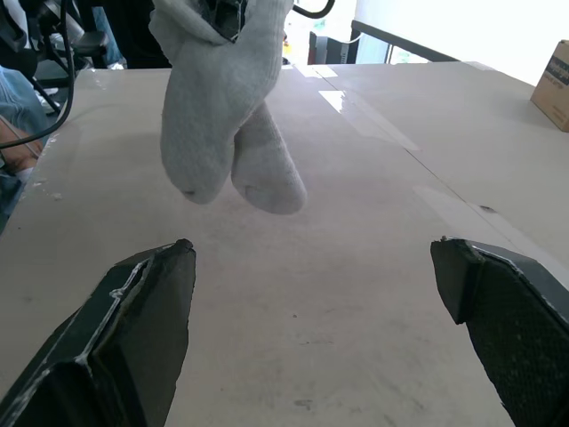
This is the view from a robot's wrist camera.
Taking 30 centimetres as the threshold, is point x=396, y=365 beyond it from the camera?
No.

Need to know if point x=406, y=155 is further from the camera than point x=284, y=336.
Yes.

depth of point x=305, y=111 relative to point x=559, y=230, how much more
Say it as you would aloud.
Eighteen centimetres.

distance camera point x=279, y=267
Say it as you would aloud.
Twenty-four centimetres.

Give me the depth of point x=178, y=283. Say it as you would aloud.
Eight centimetres.

